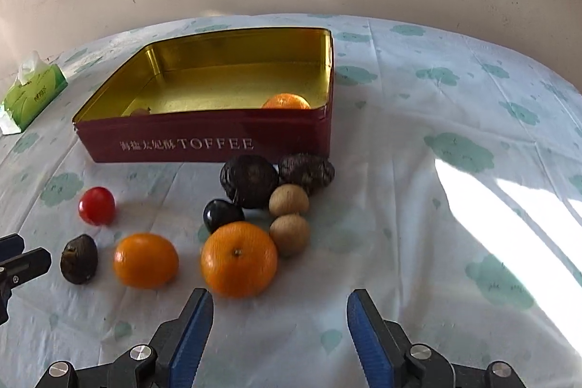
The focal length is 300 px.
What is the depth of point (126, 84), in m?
0.289
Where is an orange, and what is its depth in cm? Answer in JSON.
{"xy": [239, 258], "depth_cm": 14.6}
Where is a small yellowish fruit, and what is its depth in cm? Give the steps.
Pixel: (290, 230)
Edges: (281, 216), (300, 251)
Size in the image = sqrt((300 - 281)^2 + (251 - 216)^2) = 40 px
True size: about 2.3 cm
Depth = focal length * true size / size in the image = 300 * 2.3 / 40 = 17.2 cm
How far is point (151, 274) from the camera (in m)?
0.156
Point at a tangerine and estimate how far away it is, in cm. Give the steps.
Pixel: (287, 98)
Edges: (266, 101), (307, 101)
Size in the image = 307 - 266 = 41 px
True size: about 3.3 cm
Depth = focal length * true size / size in the image = 300 * 3.3 / 41 = 24.1 cm
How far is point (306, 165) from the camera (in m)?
0.185
